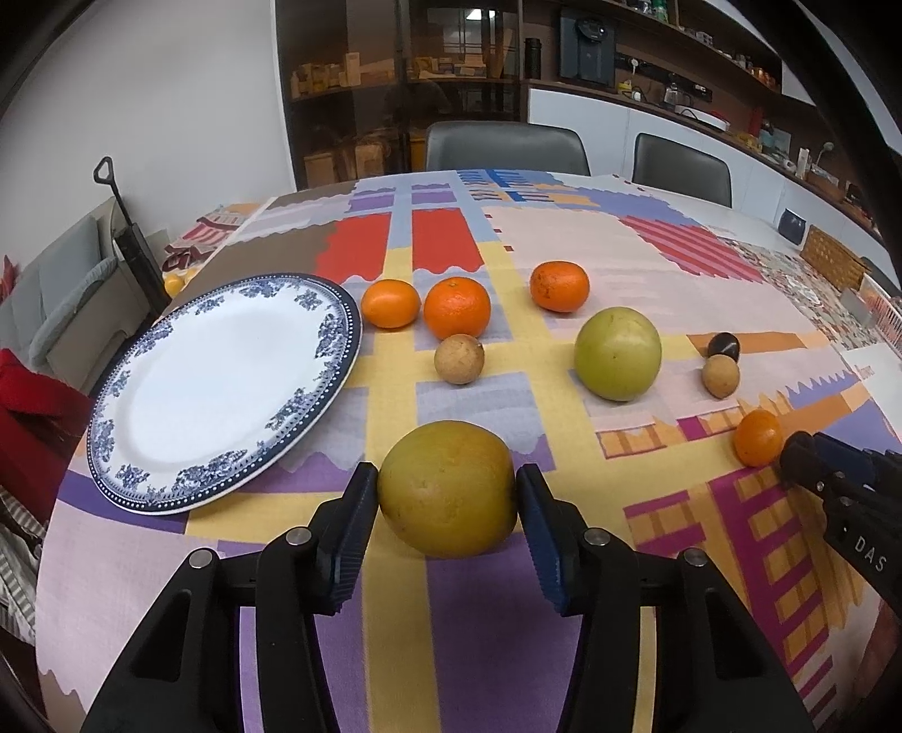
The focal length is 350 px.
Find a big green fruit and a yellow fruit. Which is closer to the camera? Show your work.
Big green fruit: pixel (618, 344), depth ≈ 15.0 cm
Yellow fruit: pixel (446, 479), depth ≈ 10.3 cm
Comparison: 10.3 < 15.0
Closer to the camera: yellow fruit
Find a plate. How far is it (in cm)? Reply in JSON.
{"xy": [226, 383], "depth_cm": 18.3}
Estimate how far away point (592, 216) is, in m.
0.388
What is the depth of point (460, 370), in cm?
17.0
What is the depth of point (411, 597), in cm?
11.0
